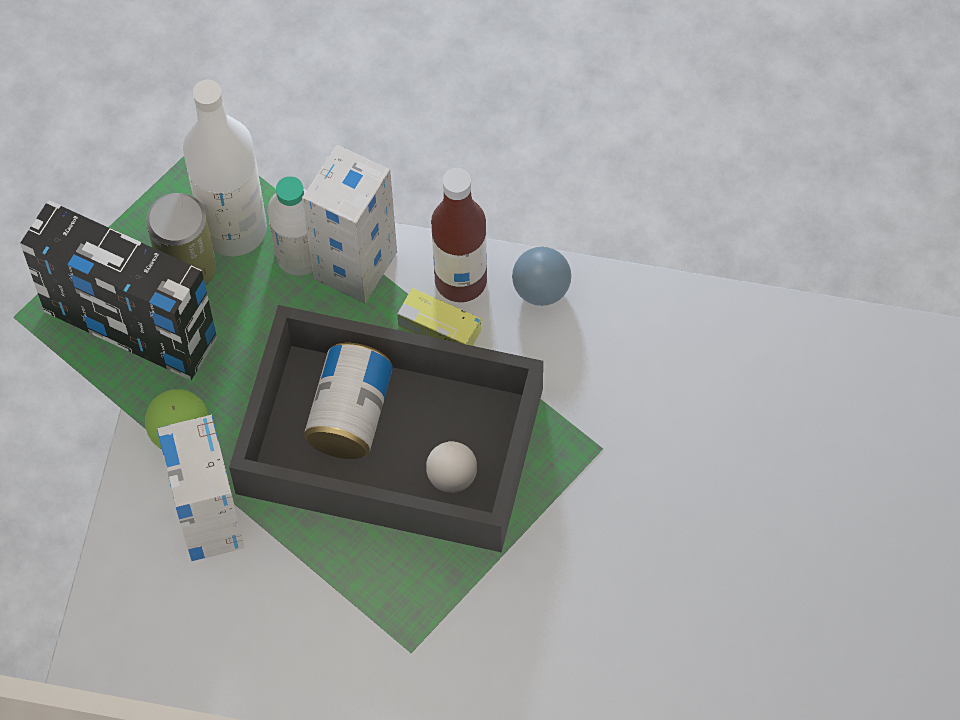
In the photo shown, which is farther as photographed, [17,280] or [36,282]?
[17,280]

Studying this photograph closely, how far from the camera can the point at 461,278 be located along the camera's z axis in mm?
3052

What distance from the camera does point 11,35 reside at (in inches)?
166.17

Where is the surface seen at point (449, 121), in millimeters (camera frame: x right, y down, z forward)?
(-46, -361, 4146)

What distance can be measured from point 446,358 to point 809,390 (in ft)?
1.337

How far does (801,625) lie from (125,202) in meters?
1.540

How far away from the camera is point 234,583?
296.4 cm

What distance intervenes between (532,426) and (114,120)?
1.356 metres

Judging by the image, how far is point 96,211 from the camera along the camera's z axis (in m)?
4.087

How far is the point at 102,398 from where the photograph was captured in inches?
155.74

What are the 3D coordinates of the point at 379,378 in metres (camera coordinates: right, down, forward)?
(-0.110, 0.020, 2.996)

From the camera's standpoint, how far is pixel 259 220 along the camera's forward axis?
3.099 metres

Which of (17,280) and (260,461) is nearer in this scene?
(260,461)

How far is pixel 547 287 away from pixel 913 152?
122.9 centimetres

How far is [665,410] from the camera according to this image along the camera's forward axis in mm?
3046

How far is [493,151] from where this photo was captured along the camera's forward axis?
13.526 ft

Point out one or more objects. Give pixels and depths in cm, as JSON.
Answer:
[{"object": "box", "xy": [120, 289], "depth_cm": 292.8}]
